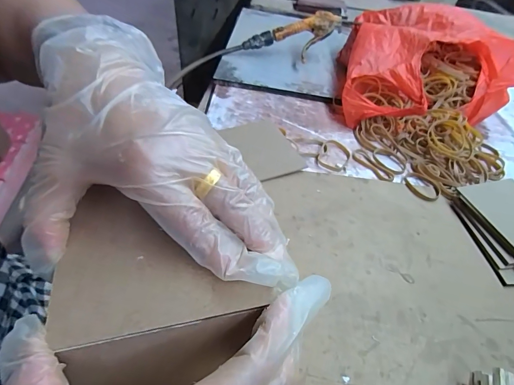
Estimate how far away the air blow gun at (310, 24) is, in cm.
64.5
